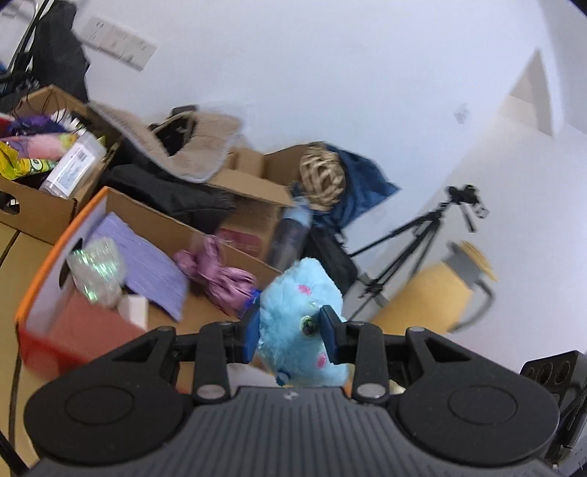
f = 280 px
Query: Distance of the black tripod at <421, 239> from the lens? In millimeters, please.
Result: It's roughly 998 millimeters from the lens.
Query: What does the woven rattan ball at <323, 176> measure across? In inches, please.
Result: Around 5.8 inches across.
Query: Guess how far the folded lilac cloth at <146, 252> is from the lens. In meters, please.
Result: It's about 0.286 meters away.
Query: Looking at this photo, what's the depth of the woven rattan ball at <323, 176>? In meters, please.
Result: About 0.830 meters from the camera.
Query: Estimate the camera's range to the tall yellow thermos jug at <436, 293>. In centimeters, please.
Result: Roughly 44.3 centimeters.
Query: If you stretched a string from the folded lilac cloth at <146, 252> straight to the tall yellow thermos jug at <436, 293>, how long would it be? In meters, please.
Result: They're about 0.464 meters apart.
